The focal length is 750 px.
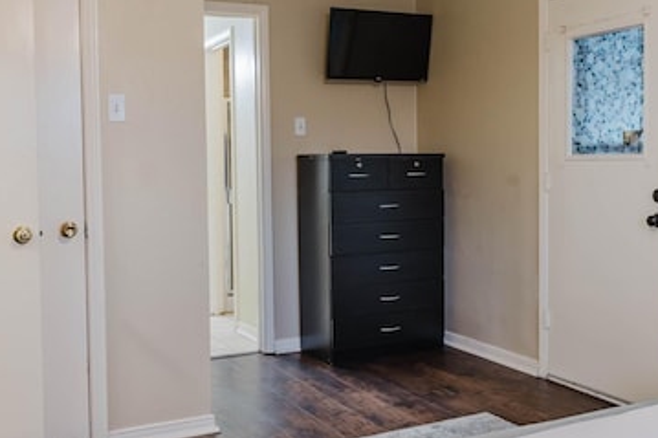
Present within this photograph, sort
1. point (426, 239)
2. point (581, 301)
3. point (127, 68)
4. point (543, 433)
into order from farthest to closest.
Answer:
point (426, 239) > point (581, 301) > point (127, 68) > point (543, 433)

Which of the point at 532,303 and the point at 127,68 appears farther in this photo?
the point at 532,303

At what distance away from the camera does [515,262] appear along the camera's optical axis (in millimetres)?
4088

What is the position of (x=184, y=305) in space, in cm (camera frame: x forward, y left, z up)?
(317, 59, -35)

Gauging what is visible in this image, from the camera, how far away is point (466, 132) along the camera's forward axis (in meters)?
4.45

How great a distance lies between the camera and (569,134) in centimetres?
365

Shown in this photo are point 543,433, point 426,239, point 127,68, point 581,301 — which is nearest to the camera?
point 543,433

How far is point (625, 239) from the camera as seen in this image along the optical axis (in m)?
3.34

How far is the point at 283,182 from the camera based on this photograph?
4.59 metres

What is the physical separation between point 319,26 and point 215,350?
210cm

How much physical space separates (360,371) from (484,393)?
759 mm

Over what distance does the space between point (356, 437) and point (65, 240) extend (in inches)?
54.5

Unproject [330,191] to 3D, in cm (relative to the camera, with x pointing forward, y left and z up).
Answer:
(419, -1, 15)

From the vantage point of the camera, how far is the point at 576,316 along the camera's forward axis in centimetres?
365

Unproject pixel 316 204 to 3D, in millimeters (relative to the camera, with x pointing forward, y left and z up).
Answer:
(4370, 69, 86)

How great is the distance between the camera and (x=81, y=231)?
2.98 meters

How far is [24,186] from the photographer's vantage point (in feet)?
9.11

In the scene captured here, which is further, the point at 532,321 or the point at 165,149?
the point at 532,321

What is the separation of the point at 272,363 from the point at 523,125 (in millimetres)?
1948

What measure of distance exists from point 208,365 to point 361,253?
1.34m

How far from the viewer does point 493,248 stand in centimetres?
426

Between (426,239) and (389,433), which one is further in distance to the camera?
(426,239)

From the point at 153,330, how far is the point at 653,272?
2.14 m
